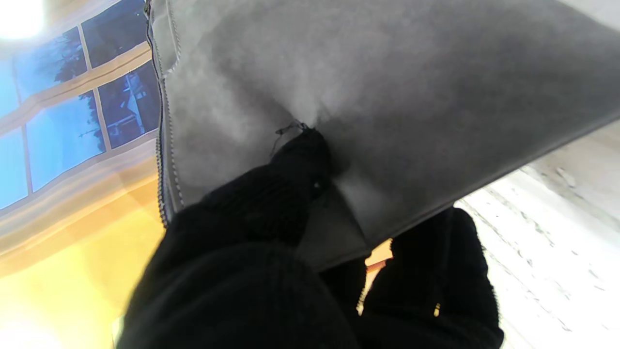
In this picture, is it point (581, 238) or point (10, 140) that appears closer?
point (581, 238)

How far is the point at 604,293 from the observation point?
161mm

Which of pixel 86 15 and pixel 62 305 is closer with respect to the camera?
pixel 62 305

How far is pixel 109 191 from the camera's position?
573 millimetres

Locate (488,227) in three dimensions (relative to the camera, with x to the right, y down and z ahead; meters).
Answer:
(0.168, 0.047, 0.246)

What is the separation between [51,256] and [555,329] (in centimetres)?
83.0

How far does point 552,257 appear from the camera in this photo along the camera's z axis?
0.620 feet

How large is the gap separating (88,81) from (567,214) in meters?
1.036

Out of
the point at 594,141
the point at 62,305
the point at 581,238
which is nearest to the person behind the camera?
the point at 594,141

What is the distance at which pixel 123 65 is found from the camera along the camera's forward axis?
30.11 inches

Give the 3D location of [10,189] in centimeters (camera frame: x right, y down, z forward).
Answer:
(-71.9, 3.1, 62.5)

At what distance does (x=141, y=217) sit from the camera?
54.7 centimetres

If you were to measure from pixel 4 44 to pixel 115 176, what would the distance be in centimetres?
78.8

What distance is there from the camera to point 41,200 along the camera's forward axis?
594 mm

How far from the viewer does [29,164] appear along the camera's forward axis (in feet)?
2.134

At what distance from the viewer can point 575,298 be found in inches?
7.38

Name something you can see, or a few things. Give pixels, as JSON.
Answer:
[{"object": "grey fabric", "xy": [388, 97]}]

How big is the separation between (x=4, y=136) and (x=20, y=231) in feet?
1.117
